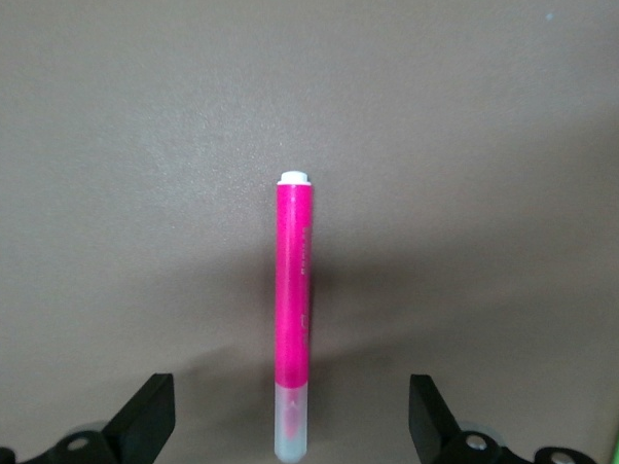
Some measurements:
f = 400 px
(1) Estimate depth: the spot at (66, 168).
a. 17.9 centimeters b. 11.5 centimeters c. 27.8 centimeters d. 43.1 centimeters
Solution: a
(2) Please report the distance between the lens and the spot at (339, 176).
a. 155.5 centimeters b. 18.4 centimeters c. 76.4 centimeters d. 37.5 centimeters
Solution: b
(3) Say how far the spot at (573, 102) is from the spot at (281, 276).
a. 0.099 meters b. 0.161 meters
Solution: b
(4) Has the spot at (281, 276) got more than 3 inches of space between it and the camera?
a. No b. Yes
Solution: b
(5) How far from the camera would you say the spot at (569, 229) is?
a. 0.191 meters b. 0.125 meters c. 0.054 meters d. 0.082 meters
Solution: a
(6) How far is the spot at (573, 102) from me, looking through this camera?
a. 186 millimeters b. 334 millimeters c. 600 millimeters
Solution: a
